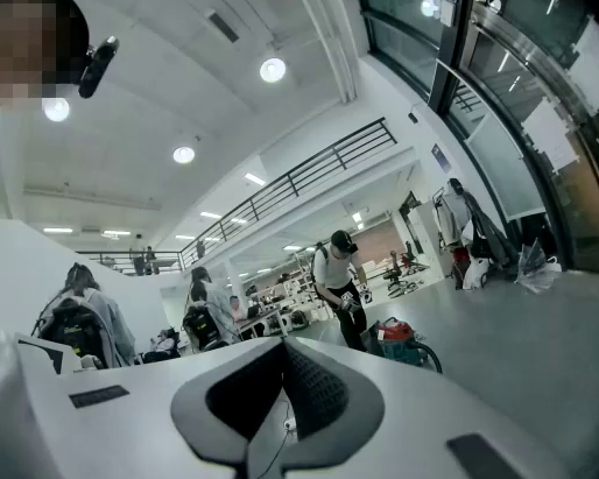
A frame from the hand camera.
Of the vacuum at (399, 338) and the person at (344, 281), which is a longer way from the camera? the person
Tell me the distance between the person at (344, 281) and the vacuum at (399, 338). 85 centimetres
need distance the spot at pixel (432, 220) to the spot at pixel (249, 147) 520 centimetres
